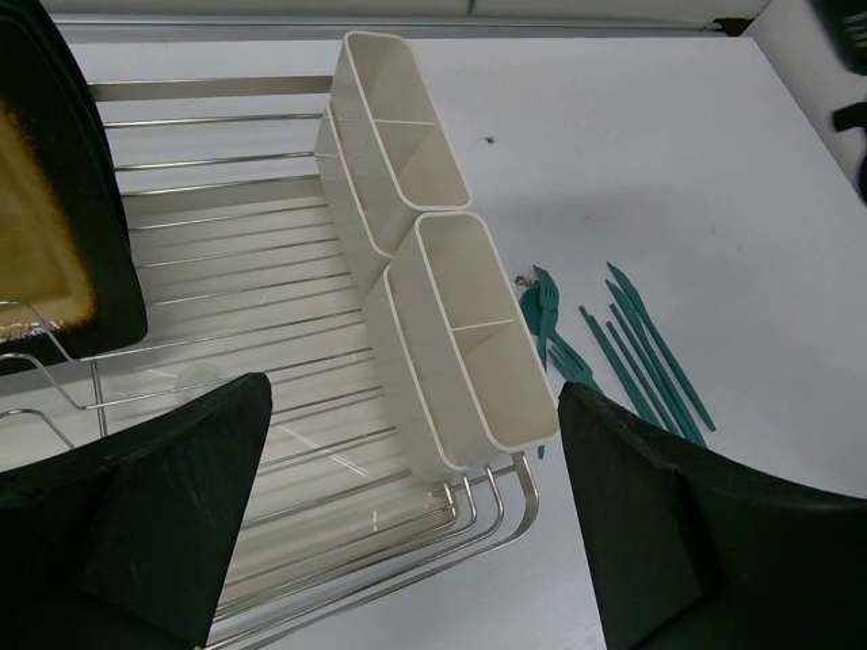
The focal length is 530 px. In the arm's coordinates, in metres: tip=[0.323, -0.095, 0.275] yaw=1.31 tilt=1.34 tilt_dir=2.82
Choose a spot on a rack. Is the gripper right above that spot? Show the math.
Rack: pixel (248, 285)
Where the gripper would land: (323, 504)
Offset right in the image ≈ -0.074 m
Offset up in the image ≈ 0.156 m
Image right, in the arm's axes = (cos(yaw), sin(yaw)) = (cos(1.31), sin(1.31)) = (0.258, 0.966)
Image up, in the arm's axes = (-sin(yaw), cos(yaw)) = (-0.966, 0.258)
Move = offset right · image right + offset up · image up = -0.074 · (0.258, 0.966) + 0.156 · (-0.966, 0.258) = (-0.170, -0.031) m
New position = tip + move = (0.323, -0.095) + (-0.170, -0.031) = (0.153, -0.126) m
Distance to move = √((-0.170)² + (-0.031)²) = 0.173 m
Lined up (within 0.02 m)? 0.173 ≥ 0.02, so no
